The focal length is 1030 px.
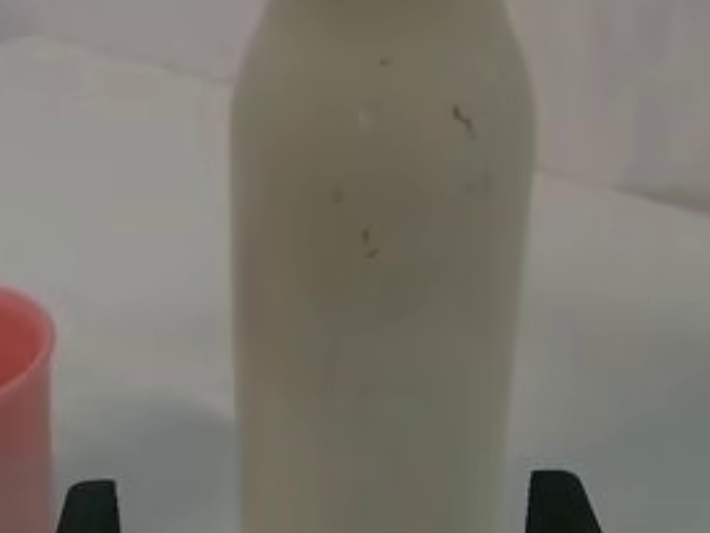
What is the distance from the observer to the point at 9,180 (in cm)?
58.4

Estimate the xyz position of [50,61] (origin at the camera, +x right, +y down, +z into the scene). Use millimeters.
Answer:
(-239, -161, 780)

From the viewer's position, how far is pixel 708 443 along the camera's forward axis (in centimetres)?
38.9

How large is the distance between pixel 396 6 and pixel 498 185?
0.141 ft

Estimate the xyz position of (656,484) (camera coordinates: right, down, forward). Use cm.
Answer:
(10.4, 7.5, 37.0)

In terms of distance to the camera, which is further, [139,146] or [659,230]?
[139,146]

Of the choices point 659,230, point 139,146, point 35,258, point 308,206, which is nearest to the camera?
point 308,206

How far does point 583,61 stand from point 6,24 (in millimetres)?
506

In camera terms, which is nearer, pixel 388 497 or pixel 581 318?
pixel 388 497

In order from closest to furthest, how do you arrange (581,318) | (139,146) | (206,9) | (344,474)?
1. (344,474)
2. (581,318)
3. (139,146)
4. (206,9)

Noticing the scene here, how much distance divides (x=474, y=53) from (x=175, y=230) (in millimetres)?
353

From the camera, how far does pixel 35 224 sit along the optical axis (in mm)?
534

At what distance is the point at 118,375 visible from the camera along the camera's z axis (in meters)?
0.416

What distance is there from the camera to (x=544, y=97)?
0.576 metres

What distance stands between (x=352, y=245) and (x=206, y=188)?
38.2cm

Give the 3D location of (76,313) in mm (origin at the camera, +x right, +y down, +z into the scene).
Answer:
(-126, 21, 458)

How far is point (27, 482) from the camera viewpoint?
29.0 centimetres

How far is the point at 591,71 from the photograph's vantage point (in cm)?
55.4

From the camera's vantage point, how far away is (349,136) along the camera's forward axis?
0.196 m

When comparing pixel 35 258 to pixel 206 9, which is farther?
pixel 206 9

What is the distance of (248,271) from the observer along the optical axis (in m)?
0.226

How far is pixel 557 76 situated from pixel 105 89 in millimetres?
333

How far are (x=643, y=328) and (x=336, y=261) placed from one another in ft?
0.920
